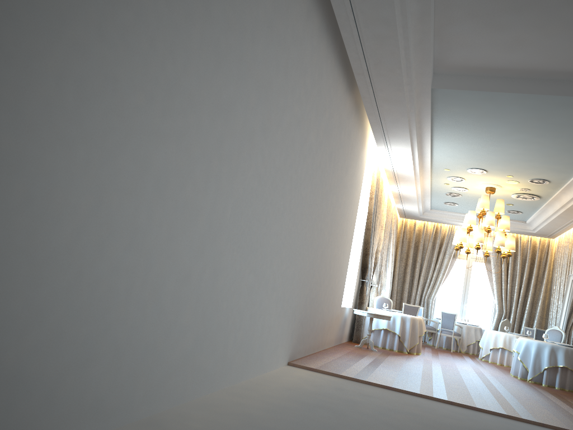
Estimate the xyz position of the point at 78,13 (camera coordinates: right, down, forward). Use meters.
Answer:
(-0.94, -0.91, 2.24)

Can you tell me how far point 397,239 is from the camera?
17.7 m

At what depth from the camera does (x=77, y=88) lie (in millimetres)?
2304

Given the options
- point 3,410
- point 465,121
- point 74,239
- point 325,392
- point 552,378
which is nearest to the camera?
point 3,410

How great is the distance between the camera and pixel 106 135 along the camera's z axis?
2.54 meters

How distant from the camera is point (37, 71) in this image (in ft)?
6.81

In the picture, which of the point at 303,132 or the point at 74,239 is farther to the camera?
the point at 303,132

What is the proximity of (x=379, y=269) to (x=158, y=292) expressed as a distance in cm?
1139

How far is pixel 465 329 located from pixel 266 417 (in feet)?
40.9

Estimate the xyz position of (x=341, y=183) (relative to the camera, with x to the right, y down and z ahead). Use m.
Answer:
(0.92, -0.53, 8.28)

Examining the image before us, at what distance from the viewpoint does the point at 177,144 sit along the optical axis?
320 cm

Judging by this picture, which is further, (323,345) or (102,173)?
(323,345)

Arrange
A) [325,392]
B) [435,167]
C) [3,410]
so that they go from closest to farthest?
1. [3,410]
2. [325,392]
3. [435,167]

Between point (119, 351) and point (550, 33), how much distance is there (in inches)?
237

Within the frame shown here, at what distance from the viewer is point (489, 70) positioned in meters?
7.18

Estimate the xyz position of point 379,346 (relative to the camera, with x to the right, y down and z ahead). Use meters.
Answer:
(2.08, 2.95, 11.16)

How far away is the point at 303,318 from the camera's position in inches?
277

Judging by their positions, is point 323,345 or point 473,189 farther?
point 473,189

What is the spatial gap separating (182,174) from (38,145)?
1.23m

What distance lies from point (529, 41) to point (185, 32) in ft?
16.3

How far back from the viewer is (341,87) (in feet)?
23.9

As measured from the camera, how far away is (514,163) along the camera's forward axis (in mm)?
10262

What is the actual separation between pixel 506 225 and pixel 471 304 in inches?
478
